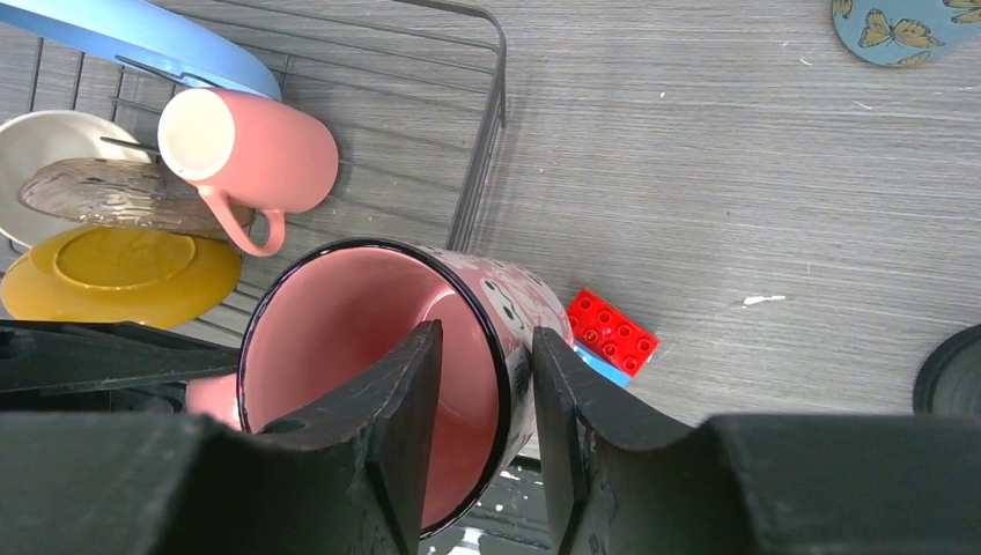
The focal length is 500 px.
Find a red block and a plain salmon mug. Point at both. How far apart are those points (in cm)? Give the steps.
Red block: pixel (614, 338), depth ≈ 34.3 cm
Plain salmon mug: pixel (246, 147), depth ≈ 31.5 cm
Gap in the image plane ≈ 27.0 cm
Depth gap = 34.3 − 31.5 = 2.8 cm
Straight-line distance = √(gap in the image plane² + depth gap²) = √(27.0² + 2.8²) = 27.1 cm
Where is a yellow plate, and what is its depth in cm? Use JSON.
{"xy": [103, 274], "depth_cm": 35.0}
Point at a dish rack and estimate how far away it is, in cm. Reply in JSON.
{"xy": [390, 68], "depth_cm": 41.4}
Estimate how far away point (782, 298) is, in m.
0.353
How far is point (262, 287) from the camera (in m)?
0.450
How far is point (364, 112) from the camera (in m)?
0.420
